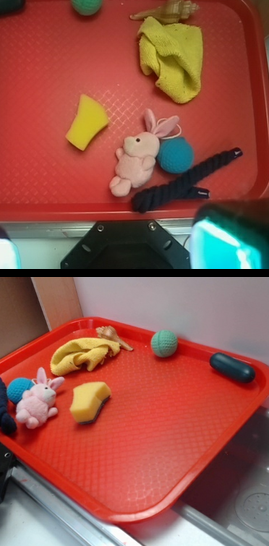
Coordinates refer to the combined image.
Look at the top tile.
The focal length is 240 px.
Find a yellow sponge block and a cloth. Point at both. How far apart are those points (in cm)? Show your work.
Yellow sponge block: at (84, 123), depth ≈ 28.2 cm
Cloth: at (174, 61), depth ≈ 28.6 cm
Offset across the image ≈ 13.3 cm
Depth offset = 28.6 - 28.2 = 0.4 cm
Total distance = √(offset across the image² + depth offset²) = √(13.3² + 0.4²) = 13.3 cm
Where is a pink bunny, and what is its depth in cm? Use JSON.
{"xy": [138, 155], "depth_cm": 27.0}
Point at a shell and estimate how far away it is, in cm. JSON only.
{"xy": [170, 9], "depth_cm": 28.9}
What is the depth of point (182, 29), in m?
0.294
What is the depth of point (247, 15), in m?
0.300
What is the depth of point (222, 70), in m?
0.305
